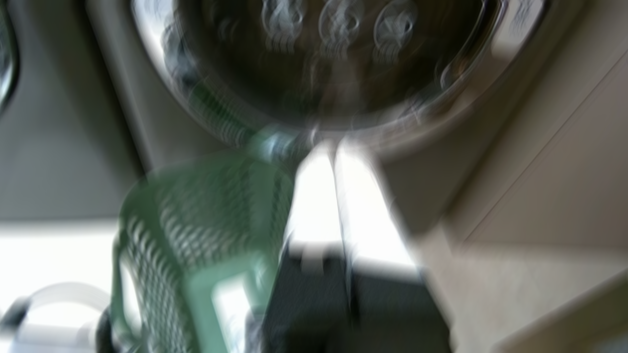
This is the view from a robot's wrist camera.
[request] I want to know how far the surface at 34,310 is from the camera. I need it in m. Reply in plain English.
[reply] Depth: 0.675m.
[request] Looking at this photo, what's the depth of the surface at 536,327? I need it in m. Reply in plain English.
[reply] That's 0.478m.
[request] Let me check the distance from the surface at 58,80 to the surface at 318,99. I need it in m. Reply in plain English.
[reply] Around 0.396m, point to point.
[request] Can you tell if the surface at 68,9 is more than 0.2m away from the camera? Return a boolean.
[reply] True
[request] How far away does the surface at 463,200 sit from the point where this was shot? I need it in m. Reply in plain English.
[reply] Depth: 0.812m.
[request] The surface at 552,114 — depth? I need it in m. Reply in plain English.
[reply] Close to 0.580m.
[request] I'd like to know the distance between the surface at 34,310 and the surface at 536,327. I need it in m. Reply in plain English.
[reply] 0.880m or so.
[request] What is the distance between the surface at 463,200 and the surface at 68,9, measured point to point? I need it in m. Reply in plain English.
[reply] About 0.816m apart.
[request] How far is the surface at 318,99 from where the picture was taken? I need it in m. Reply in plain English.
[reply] Roughly 0.534m.
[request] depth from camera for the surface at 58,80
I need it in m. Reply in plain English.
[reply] I'd estimate 0.514m.
